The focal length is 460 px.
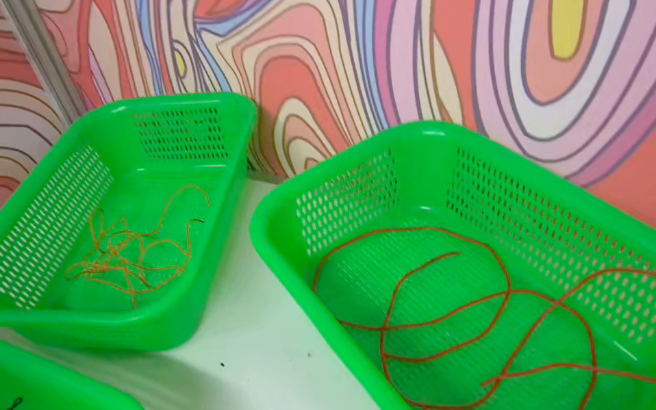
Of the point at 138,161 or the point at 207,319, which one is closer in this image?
the point at 207,319

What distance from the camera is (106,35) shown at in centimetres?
71.3

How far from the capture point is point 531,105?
1.618ft

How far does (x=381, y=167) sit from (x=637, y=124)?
24.3 cm

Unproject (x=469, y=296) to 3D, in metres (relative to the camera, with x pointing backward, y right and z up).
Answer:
(-0.470, 0.144, -0.091)

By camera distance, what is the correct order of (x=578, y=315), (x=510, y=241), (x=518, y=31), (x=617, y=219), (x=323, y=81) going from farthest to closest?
(x=323, y=81) > (x=510, y=241) > (x=518, y=31) > (x=578, y=315) > (x=617, y=219)

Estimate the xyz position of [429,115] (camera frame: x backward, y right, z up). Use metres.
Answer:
(-0.547, 0.114, 0.090)

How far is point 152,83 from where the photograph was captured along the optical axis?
2.383 ft

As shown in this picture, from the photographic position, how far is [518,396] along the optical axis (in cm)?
38.6

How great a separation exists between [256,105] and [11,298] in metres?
0.363

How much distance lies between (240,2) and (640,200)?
487mm

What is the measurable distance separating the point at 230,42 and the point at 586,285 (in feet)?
1.607

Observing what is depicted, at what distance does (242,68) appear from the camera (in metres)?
0.634

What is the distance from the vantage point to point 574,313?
1.430 ft

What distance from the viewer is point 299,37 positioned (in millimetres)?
571

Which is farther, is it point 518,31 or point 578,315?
point 518,31

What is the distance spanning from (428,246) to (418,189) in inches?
2.68

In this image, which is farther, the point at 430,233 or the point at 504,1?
the point at 430,233

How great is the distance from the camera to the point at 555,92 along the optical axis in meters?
0.477

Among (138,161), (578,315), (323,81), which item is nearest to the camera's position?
(578,315)

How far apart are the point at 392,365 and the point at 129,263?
34.9cm

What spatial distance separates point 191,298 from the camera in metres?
0.434

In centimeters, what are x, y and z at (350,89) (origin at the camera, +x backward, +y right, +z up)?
(-57.6, 2.5, 12.4)
